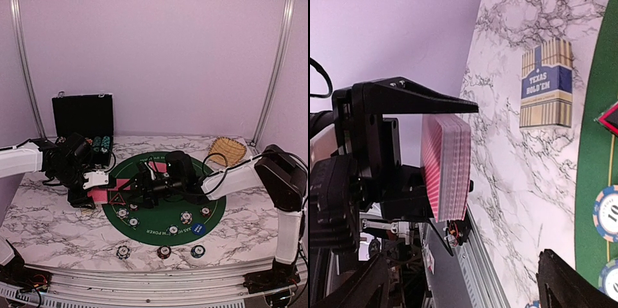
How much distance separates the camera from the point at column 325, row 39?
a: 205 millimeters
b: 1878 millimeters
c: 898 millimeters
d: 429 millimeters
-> d
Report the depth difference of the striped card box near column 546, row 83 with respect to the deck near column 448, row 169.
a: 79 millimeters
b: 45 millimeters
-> a
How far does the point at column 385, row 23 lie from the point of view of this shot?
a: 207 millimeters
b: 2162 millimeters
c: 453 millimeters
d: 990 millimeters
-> c
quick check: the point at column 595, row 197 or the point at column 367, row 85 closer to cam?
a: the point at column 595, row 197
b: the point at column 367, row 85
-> b
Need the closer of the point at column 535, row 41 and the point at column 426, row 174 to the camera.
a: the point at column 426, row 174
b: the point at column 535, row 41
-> a
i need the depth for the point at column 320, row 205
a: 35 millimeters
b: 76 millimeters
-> b
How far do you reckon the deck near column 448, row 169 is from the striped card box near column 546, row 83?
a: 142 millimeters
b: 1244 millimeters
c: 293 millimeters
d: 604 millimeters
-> a
